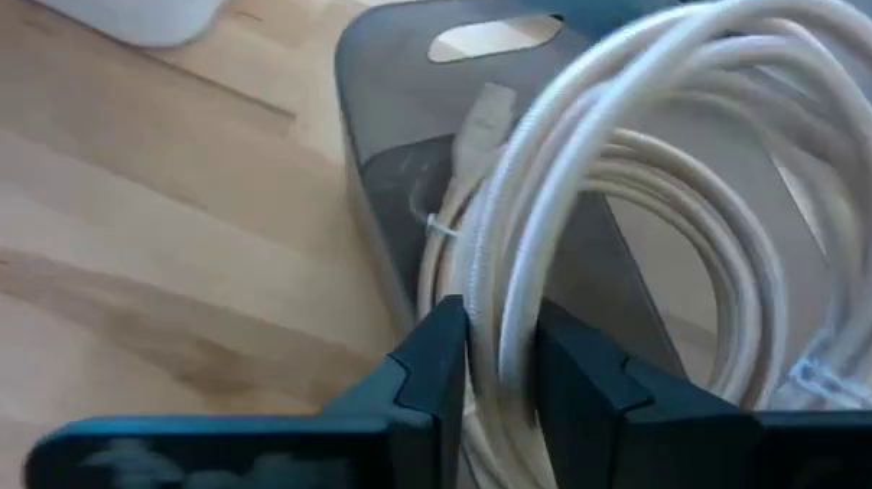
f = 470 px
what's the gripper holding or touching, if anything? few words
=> a coiled whitish cable
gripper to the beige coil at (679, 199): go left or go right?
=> right
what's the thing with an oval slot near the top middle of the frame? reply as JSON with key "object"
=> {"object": "grey bin or tray with an oval handle slot"}
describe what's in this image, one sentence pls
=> A black two-jaw gripper grips a coiled whitish cable above a grey bin on a light wood surface, with another coiled cable behind it.
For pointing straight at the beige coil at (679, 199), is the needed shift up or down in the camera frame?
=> up
